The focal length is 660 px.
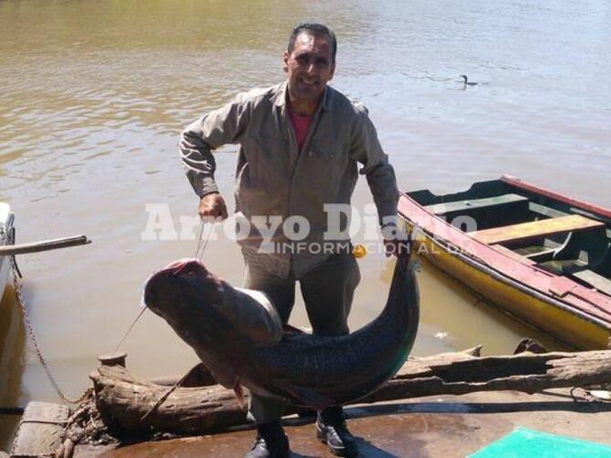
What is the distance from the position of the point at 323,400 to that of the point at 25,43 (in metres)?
22.2

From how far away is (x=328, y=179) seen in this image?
3.25 metres

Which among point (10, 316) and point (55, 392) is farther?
point (10, 316)

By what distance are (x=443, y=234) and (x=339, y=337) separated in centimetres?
437

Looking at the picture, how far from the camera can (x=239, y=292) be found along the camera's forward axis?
2917 mm

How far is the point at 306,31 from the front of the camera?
9.85ft

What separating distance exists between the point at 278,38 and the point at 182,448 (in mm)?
21983

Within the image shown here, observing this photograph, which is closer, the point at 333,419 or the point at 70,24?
the point at 333,419

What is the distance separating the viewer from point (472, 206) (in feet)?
27.1

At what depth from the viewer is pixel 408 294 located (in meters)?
3.14

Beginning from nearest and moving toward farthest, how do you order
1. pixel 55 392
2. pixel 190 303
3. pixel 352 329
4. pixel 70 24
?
pixel 190 303 < pixel 55 392 < pixel 352 329 < pixel 70 24

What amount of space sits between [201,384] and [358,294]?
12.8ft

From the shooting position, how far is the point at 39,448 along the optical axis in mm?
3787

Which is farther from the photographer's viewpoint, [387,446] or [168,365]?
[168,365]

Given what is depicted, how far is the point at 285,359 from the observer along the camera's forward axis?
9.89 feet

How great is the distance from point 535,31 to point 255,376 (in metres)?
28.7

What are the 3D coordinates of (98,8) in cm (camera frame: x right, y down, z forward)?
(-938, -998, 2994)

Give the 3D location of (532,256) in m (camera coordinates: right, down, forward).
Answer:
(2.51, 0.31, 7.29)

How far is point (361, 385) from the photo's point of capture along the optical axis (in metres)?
3.12

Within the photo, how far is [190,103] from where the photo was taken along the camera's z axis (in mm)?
15709

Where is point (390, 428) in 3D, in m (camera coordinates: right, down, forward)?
(0.50, 1.17, 3.88)

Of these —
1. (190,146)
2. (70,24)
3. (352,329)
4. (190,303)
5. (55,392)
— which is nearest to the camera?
(190,303)

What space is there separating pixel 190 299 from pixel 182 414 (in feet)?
4.54
